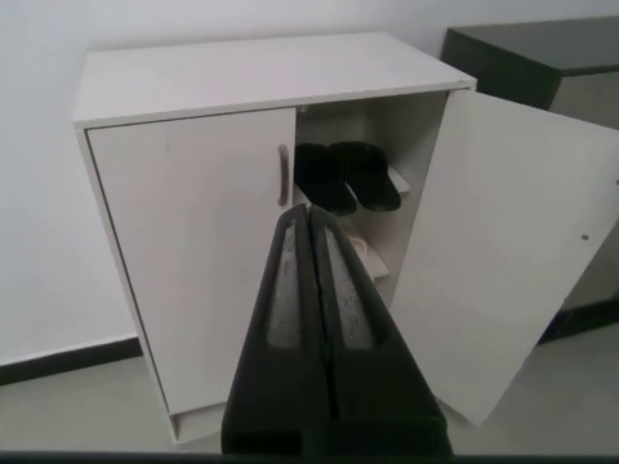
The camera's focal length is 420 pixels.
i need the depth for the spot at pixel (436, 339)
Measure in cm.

77.8

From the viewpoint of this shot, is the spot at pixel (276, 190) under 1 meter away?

yes

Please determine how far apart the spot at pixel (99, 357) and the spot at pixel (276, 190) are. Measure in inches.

28.4

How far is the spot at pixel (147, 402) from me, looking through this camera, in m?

0.924

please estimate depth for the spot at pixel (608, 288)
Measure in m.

1.081

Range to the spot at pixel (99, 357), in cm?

96.5

